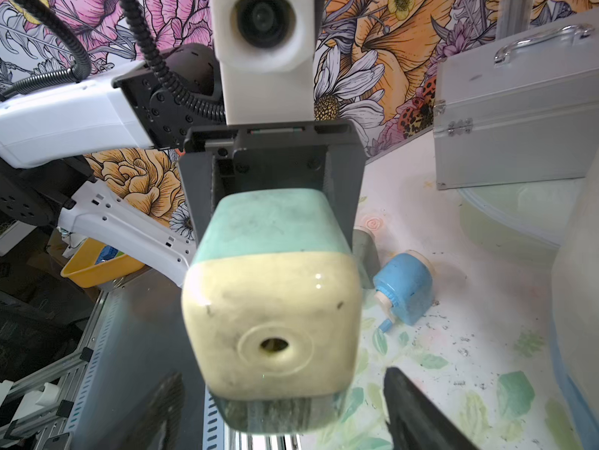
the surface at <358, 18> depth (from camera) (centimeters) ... 53.1
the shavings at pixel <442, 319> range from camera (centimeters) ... 36.4
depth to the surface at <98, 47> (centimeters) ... 45.4
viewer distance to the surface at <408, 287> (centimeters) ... 33.2
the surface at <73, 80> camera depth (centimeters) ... 21.0
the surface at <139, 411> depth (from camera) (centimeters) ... 6.4
